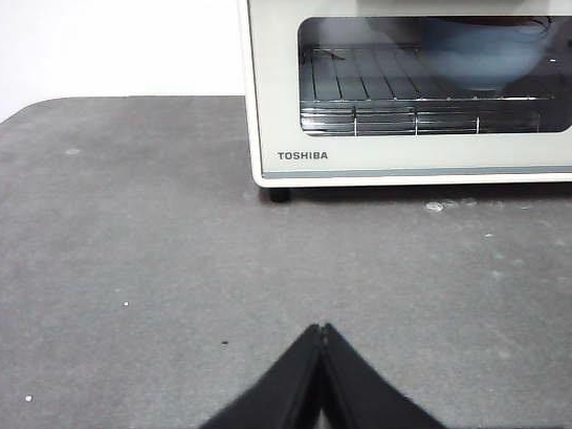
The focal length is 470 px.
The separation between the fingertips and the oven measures 32 cm.
